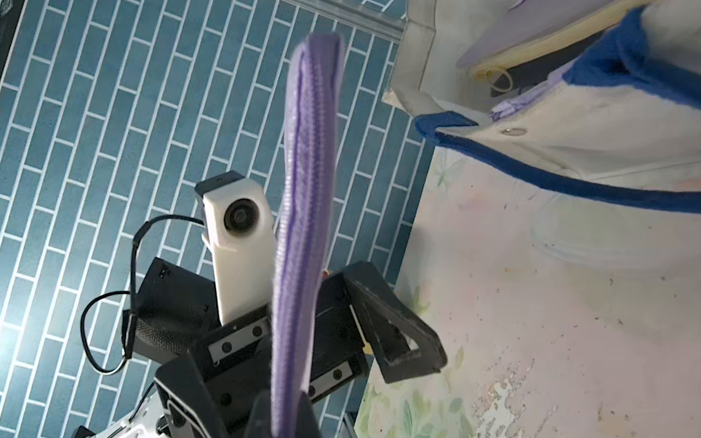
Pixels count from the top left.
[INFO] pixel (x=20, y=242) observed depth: 63.8 cm
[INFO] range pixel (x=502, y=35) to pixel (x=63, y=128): 72.1 cm
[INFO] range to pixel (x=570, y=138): 26.1 cm
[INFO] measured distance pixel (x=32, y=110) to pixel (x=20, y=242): 23.2 cm
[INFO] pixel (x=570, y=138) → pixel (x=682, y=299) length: 18.4 cm
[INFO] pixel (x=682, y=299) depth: 36.1 cm
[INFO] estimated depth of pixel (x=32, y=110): 61.7 cm
